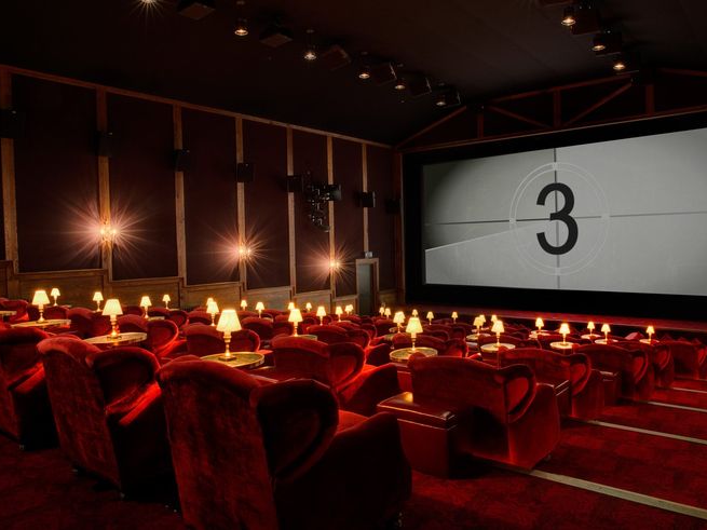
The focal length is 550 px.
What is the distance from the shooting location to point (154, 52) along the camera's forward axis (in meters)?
8.59

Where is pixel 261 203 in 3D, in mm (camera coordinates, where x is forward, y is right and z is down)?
(11675, -1966, -1316)

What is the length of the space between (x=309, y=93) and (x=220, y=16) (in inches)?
127

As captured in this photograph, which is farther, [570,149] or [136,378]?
[570,149]

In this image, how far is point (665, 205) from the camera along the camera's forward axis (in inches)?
422

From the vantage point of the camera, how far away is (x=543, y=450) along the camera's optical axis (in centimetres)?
307

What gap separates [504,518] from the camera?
2.44m

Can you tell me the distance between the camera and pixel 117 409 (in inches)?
98.4

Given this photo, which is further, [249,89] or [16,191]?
[249,89]

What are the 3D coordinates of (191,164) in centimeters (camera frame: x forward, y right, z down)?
(1041, -310, -192)

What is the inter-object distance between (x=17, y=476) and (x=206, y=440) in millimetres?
1573

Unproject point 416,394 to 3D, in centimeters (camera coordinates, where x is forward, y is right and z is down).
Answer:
(315, 36, 75)

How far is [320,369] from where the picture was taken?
376 cm

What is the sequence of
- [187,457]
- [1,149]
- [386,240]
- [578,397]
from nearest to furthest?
[187,457], [578,397], [1,149], [386,240]

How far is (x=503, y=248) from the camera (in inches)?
508

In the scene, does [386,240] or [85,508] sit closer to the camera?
[85,508]

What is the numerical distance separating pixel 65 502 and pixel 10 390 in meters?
0.97

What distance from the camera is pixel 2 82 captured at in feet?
26.2

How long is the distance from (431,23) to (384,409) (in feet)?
23.6

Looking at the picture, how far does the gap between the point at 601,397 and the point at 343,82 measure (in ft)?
27.2

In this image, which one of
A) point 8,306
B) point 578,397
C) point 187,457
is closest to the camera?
point 187,457

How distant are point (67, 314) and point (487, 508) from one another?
5094 millimetres

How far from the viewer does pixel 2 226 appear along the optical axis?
7.99 m
